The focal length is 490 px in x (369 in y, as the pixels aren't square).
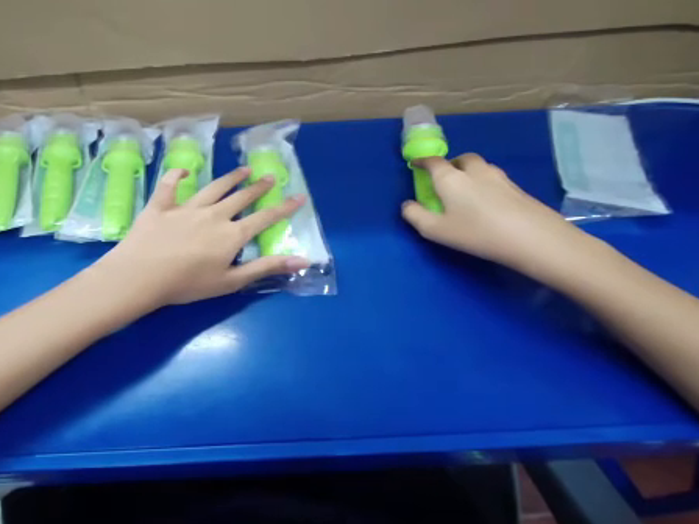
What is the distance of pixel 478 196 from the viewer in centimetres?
34.3

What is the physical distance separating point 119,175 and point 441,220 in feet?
0.831

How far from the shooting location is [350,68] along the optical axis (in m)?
0.471

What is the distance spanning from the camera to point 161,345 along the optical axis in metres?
0.296

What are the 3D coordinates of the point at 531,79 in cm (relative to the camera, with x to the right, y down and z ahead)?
(17.7, -24.8, 55.4)

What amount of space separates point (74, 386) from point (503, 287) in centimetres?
28.0

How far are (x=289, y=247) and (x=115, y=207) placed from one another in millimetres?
142

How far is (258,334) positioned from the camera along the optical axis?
0.317 m

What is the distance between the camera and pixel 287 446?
0.942ft

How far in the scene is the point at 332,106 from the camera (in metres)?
0.506

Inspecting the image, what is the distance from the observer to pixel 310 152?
1.395 feet

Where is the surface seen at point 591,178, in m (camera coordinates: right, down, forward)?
(0.189, -0.096, 0.480)

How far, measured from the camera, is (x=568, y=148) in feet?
1.692

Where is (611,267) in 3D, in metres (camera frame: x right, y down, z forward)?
(0.128, 0.000, 0.315)

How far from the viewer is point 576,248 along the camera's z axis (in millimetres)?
319
